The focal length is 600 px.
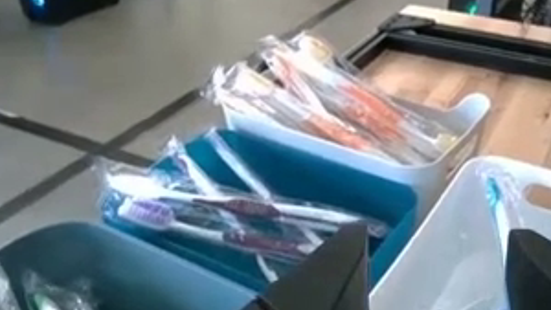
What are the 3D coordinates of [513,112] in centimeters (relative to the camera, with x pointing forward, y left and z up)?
(61.7, -25.9, 4.6)

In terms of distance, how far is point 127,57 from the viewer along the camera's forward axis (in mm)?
3038

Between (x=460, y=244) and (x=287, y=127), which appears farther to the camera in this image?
(x=287, y=127)

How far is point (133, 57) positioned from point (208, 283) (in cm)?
282.0

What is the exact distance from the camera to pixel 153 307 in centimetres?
37.0

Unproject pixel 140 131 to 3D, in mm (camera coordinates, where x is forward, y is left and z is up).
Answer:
(2407, 502, 90)

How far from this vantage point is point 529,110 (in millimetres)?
618

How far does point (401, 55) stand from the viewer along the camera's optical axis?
757mm

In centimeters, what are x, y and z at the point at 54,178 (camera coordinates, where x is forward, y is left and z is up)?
(217.4, 73.2, -8.2)

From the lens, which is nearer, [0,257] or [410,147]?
[0,257]

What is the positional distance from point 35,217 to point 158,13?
186.0cm

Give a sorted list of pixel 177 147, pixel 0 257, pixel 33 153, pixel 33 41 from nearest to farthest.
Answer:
pixel 0 257 → pixel 177 147 → pixel 33 153 → pixel 33 41

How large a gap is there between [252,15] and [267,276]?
10.332 feet

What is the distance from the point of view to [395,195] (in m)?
0.409

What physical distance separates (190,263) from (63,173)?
196.0 cm

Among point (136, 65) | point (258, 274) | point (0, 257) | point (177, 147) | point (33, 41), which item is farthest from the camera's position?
point (33, 41)

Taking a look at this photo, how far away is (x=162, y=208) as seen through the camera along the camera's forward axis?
1.291ft

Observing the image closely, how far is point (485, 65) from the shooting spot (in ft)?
2.347

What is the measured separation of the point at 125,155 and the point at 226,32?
1219mm

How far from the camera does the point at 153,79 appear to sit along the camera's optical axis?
279.6 centimetres

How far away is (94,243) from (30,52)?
3.028 metres

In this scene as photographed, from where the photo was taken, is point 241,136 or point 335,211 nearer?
point 335,211

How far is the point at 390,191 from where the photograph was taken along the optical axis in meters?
0.411
